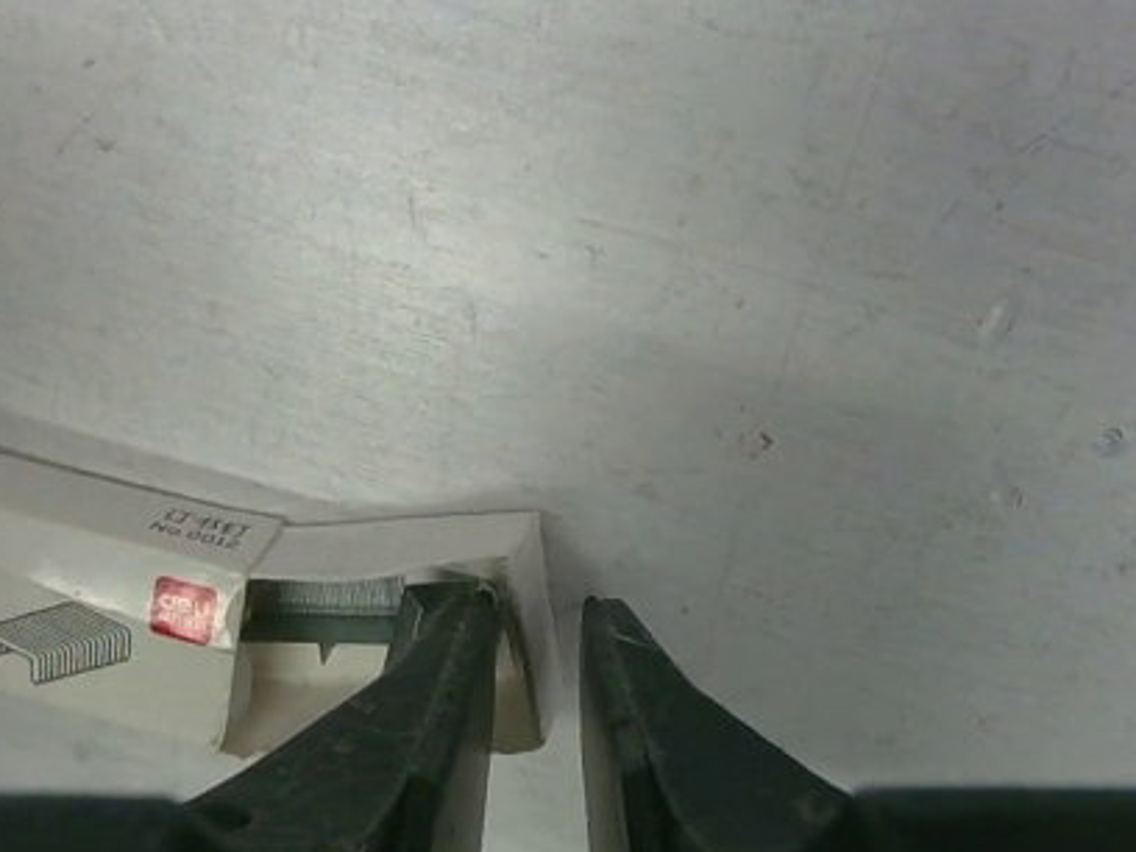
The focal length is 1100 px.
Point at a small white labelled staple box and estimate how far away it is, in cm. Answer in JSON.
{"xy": [57, 586], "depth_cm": 14.6}
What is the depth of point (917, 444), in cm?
13.8
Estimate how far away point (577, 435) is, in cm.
14.4
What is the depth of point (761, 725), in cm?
15.8
